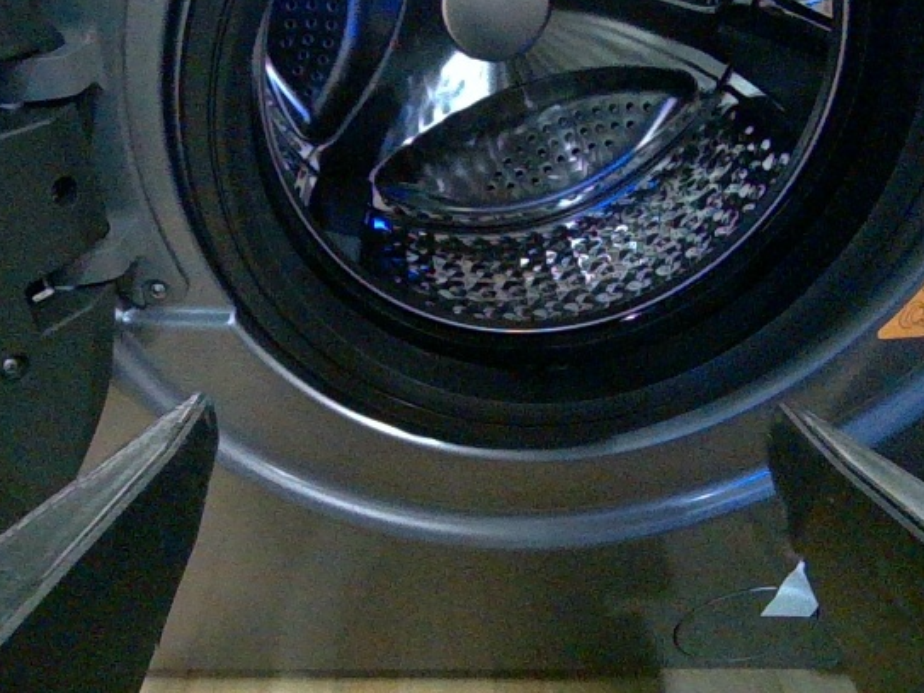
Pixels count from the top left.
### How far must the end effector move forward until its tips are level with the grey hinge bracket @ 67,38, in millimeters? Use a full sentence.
Moving straight along its axis, the tool tip reaches the level of the grey hinge bracket @ 67,38 after 205 mm.

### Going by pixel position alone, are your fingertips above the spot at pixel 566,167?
No.

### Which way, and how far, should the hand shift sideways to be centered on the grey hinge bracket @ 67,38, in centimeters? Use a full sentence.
To line the gripper up with the grey hinge bracket @ 67,38, it needs to move 15.1 cm to the left.

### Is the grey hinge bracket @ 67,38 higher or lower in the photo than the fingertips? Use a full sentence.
The grey hinge bracket @ 67,38 is higher in the photo.

